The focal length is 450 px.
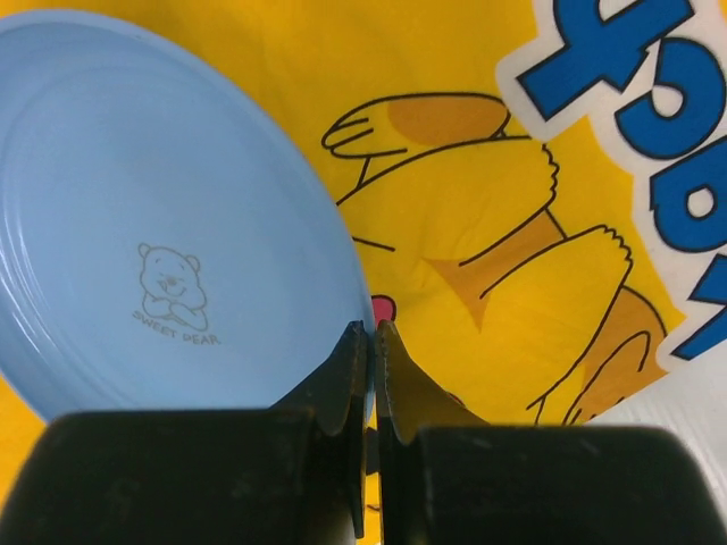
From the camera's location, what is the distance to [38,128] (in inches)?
6.20

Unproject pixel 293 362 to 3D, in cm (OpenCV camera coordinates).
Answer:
(-3.1, 3.7, 18.3)

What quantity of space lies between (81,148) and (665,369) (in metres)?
0.275

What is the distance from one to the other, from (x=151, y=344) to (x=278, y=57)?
13.5cm

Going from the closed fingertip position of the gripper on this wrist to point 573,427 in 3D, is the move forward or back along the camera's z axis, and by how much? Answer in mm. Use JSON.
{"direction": "back", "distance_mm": 116}

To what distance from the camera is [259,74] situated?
0.179m

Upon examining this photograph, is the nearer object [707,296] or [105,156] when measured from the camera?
[105,156]

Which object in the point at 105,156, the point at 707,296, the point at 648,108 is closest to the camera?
the point at 105,156

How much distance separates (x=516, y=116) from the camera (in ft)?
0.599

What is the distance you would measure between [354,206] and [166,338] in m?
0.102

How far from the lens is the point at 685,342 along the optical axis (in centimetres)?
21.3

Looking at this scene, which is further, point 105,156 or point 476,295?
point 476,295

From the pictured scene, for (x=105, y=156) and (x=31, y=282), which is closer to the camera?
(x=105, y=156)

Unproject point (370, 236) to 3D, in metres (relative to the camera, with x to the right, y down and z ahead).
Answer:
(0.001, -0.016, 0.197)

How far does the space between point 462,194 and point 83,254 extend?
16.2 centimetres

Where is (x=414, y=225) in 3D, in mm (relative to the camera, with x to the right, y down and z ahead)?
(20, -21, 196)

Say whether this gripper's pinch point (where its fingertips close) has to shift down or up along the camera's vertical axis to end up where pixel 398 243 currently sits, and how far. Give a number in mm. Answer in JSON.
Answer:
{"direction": "up", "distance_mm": 32}

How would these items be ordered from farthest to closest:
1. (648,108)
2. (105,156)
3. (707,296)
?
(707,296) → (648,108) → (105,156)

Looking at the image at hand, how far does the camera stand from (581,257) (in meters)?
0.200

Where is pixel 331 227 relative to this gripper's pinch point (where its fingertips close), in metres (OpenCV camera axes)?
(-0.014, -0.035, 0.006)

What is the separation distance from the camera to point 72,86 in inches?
5.77

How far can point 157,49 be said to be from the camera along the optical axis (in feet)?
0.444

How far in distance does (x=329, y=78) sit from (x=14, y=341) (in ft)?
0.592

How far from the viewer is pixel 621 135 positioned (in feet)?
0.606

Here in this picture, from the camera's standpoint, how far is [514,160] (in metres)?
0.188

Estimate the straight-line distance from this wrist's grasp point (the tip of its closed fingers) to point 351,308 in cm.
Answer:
2.0

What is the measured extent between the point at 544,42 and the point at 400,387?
0.157 metres
